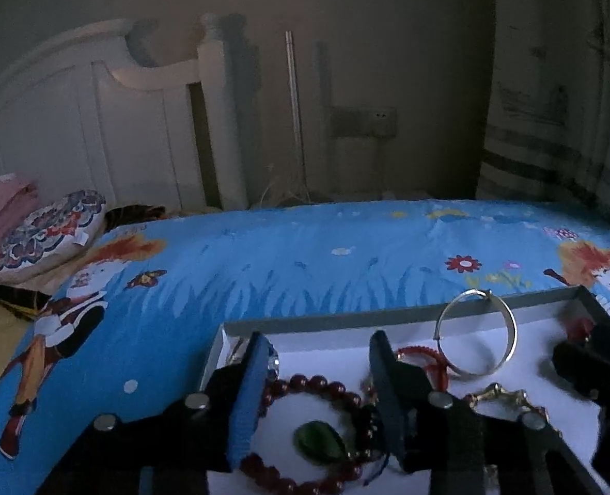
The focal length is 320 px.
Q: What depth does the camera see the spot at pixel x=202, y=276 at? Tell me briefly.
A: 12.3 inches, roughly.
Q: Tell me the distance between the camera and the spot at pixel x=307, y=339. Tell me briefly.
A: Close to 8.2 inches.
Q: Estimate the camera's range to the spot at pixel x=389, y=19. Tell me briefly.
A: Close to 26.6 inches.
